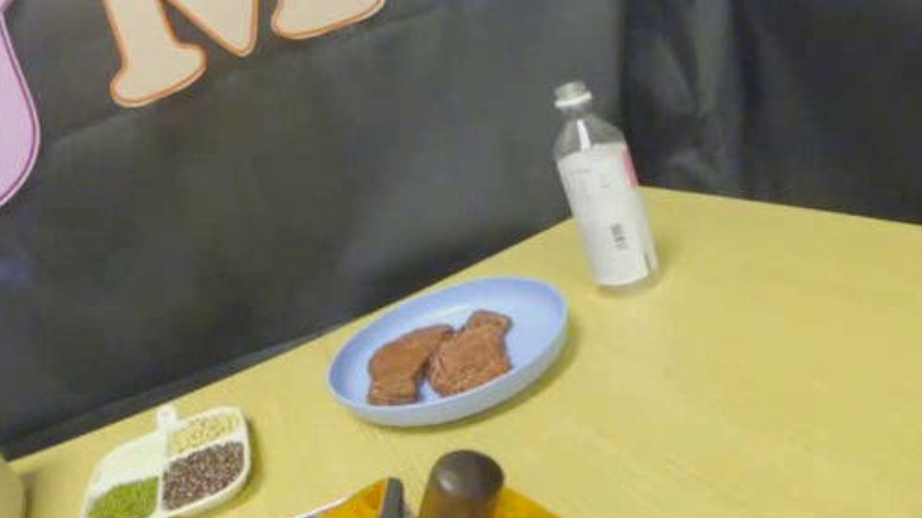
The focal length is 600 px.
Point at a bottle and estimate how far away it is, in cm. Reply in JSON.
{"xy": [589, 152], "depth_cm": 47.7}
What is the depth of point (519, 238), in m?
0.832
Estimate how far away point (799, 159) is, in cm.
94.1
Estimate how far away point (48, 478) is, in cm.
48.5
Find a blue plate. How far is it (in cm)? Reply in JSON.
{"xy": [524, 299], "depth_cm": 53.0}
